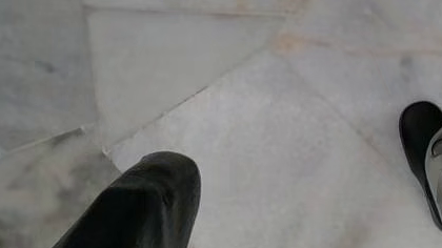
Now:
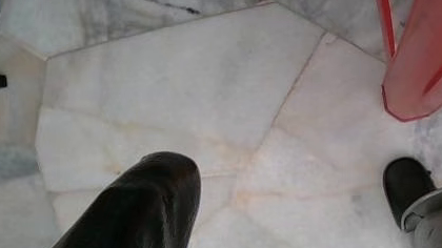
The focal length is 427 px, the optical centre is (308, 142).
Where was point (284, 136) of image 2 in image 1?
out of view
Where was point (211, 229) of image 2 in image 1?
[246, 70]
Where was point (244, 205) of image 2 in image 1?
[286, 50]
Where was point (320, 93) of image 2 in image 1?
out of view
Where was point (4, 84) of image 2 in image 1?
out of view
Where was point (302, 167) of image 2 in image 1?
[356, 20]
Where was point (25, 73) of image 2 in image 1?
out of view
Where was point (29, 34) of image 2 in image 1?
out of view
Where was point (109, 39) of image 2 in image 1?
out of view
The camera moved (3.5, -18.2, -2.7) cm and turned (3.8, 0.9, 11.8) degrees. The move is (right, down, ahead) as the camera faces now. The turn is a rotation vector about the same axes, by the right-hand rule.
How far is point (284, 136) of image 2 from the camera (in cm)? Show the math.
Match in image 1: out of view, so can't triangulate
Estimated depth ~ 65.5 cm
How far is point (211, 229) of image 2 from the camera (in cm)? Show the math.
Match in image 1: (246, 70)
Lens distortion: small
Corrected for the turn = (246, 70) rotated by (-3.8, -0.9, -11.8) degrees = (229, 113)
Disparity in y = 113 - 229 = -116 px
Pixels from centre = 113 - 142 = -29 px
Depth = (focal length * move down - pixels from centre * move ahead) / disparity = (427 * (-18.2) - (-29) * (-2.7)) / (-116) = (-7771.4 - 78.3) / (-116) = -7849.7 / (-116) = 67.7 cm
